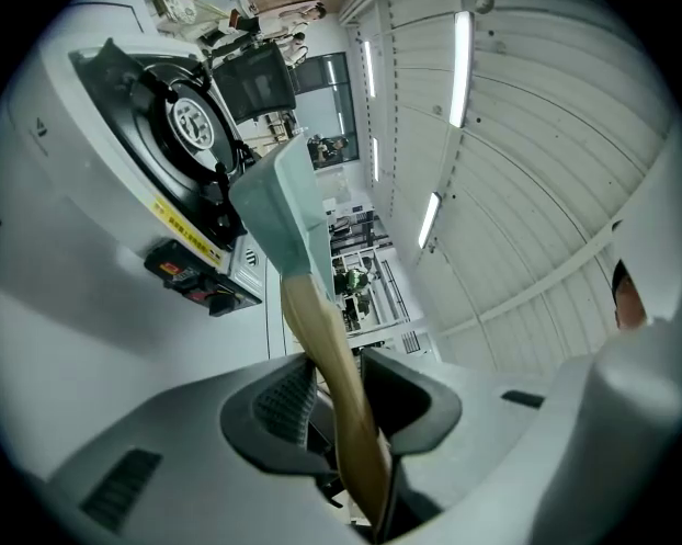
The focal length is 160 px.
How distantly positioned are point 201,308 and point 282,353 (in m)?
0.247

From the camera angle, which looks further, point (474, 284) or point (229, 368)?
point (474, 284)

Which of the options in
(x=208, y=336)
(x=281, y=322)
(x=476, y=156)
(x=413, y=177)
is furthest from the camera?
(x=413, y=177)

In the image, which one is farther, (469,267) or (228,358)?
(469,267)

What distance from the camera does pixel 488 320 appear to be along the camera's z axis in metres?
1.923

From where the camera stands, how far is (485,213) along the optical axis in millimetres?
1657

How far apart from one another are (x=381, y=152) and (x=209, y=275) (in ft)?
16.008

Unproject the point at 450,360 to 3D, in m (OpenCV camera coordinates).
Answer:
(2.351, 1.890, 2.963)

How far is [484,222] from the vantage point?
5.649 ft

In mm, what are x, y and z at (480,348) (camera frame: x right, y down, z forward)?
(2297, 1243, 2120)

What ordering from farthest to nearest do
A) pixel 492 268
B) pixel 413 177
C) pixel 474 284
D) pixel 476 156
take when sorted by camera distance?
pixel 413 177 → pixel 474 284 → pixel 492 268 → pixel 476 156

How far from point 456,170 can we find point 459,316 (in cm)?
247.7

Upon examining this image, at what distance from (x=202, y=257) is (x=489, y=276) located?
2806 mm

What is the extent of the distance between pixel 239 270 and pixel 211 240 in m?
0.052

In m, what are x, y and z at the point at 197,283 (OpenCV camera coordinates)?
(-0.146, 0.011, 0.138)

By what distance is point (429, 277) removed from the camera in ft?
11.871

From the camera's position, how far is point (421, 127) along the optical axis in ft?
6.969

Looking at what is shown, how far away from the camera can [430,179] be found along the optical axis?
2.545 m

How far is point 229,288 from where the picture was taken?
6.50 inches

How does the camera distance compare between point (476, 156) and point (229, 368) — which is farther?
point (476, 156)

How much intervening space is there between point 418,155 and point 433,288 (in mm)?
2835

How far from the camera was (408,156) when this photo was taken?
2.911 meters

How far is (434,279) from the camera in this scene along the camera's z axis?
11.050 ft
